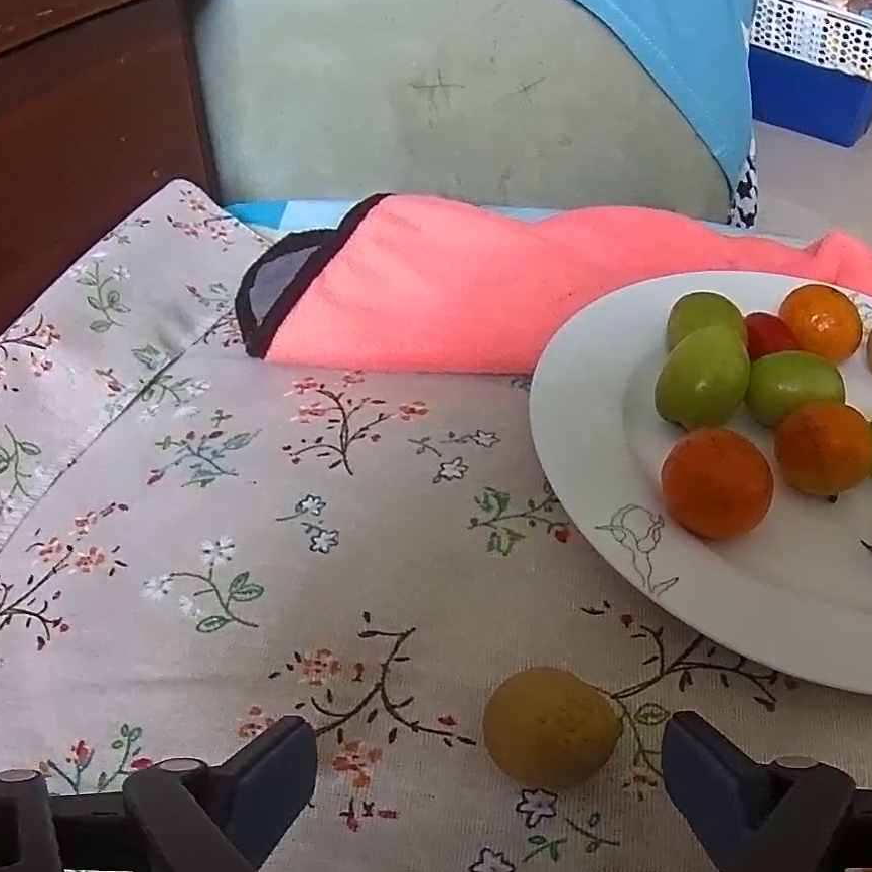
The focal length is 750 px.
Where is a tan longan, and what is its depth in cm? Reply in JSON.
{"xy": [552, 725], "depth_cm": 15.9}
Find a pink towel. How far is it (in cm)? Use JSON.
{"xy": [494, 295], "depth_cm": 27.5}
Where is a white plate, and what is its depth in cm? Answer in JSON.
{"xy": [575, 416], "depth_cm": 23.3}
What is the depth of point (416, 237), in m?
0.29
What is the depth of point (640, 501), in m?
0.21
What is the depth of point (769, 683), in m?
0.18
